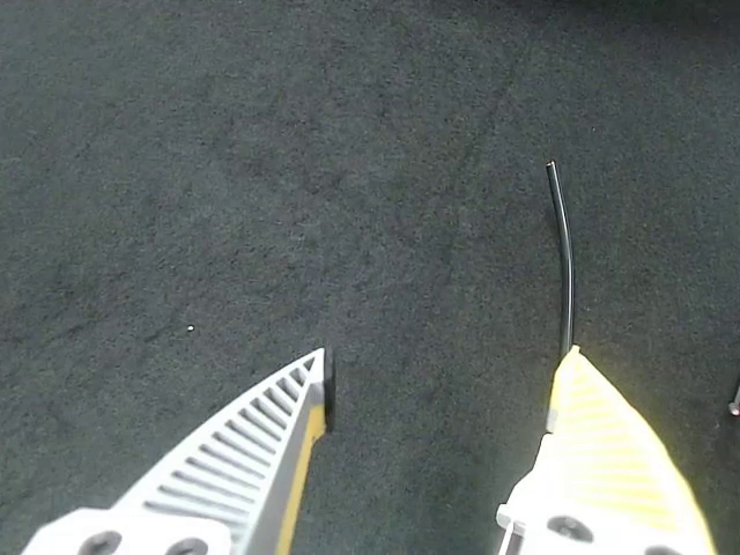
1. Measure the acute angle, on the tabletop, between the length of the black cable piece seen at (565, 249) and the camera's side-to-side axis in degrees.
86
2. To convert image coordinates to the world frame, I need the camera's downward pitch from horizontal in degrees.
65
